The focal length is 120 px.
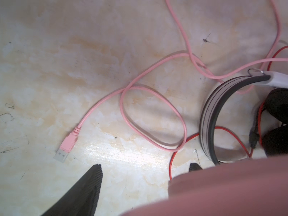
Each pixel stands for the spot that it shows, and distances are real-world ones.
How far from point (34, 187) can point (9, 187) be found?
0.031 meters

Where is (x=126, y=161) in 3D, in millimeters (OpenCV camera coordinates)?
(-28, 81, 201)

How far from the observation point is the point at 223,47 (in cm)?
20.3

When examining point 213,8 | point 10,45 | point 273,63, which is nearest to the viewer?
point 10,45

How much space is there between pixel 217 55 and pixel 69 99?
0.799 feet

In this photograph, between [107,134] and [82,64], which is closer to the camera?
[82,64]

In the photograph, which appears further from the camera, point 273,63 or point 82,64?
point 273,63

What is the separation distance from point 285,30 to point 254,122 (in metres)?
0.173

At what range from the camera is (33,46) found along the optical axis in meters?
0.152

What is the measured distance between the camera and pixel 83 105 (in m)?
0.175

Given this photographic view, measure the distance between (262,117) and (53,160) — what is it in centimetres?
37.8

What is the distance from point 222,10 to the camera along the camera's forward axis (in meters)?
0.193

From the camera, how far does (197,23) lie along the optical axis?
18.8 cm

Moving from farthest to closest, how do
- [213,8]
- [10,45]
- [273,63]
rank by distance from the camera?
[273,63] → [213,8] → [10,45]

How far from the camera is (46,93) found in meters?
0.163

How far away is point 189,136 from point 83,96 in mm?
186

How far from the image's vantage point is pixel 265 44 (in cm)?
21.9

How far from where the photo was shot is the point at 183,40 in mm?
188

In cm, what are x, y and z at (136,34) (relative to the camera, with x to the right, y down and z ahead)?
(-1.1, -10.2, 17.3)

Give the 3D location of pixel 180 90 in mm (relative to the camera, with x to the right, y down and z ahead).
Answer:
(61, -28, 200)

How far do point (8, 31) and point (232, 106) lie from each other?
0.350 m

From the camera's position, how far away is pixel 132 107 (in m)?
0.189

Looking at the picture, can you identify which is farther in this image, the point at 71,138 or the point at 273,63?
the point at 273,63
